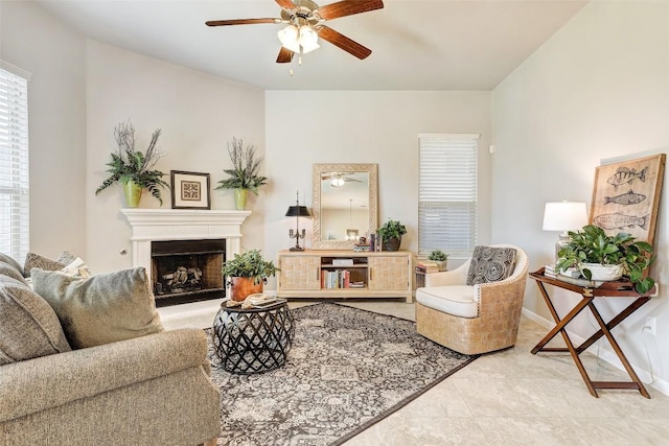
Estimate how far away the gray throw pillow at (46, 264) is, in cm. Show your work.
Endpoints: (23, 273), (64, 264)
True size ≈ 25.3 cm
Size in pixels = √((64 − 23)² + (273 − 264)²) = 42 px
Focal length ≈ 320 px
Depth = focal length × true size / size in pixels = 320 × 25.3 / 42 = 192.8 cm
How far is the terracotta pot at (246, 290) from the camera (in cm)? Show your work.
Endpoints: (229, 289), (263, 289)
True size ≈ 25.3 cm
Size in pixels = 263 − 229 = 34 px
Depth = focal length × true size / size in pixels = 320 × 25.3 / 34 = 238.1 cm
